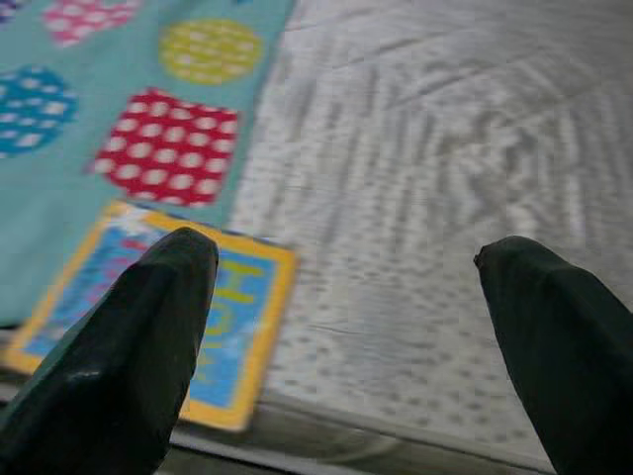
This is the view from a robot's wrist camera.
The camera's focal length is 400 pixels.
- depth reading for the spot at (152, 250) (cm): 8.5
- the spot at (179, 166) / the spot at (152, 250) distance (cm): 38.5
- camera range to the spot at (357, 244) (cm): 42.2
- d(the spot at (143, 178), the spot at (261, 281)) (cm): 17.7
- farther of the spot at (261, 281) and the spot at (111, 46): spot at (111, 46)
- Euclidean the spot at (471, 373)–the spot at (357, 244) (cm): 16.2
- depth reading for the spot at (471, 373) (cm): 36.5
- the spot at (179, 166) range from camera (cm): 44.3
